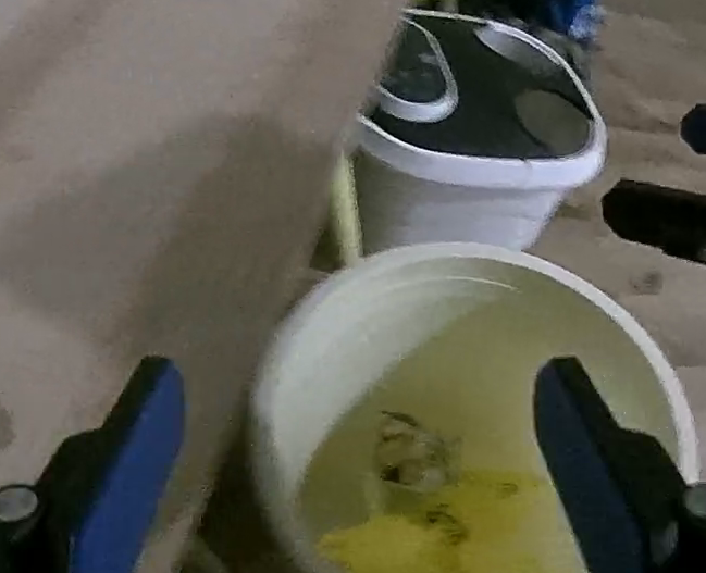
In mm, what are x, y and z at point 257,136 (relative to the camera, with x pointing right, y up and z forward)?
(-34, 52, 228)

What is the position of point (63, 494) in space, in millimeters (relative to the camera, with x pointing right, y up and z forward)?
(-39, -29, 82)

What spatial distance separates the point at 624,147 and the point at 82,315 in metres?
1.431

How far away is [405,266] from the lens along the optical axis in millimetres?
378

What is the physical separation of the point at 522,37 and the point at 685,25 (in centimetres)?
118.0

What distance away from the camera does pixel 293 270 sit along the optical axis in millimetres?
203

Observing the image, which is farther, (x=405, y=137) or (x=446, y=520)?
(x=405, y=137)

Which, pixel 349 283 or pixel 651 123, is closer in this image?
pixel 349 283

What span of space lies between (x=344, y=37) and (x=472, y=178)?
1.871ft

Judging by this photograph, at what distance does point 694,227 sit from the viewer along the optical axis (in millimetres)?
165

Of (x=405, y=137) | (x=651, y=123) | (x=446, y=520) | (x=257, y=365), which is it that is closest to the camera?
(x=257, y=365)

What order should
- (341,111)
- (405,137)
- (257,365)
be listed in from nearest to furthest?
(257,365) < (341,111) < (405,137)

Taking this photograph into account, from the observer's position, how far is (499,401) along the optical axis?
17.40 inches

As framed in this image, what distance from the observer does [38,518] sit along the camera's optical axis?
2.98 inches

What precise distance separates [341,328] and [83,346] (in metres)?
0.214

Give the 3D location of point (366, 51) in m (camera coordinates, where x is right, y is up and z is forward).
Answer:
(0.005, 0.096, 0.263)

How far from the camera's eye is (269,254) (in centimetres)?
20.2

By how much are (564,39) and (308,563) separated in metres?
1.316

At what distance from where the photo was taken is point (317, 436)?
1.400 ft

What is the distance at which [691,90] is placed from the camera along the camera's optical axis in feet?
5.202

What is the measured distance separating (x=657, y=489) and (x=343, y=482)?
397 mm

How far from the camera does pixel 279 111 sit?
0.236 meters

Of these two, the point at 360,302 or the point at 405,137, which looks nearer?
the point at 360,302
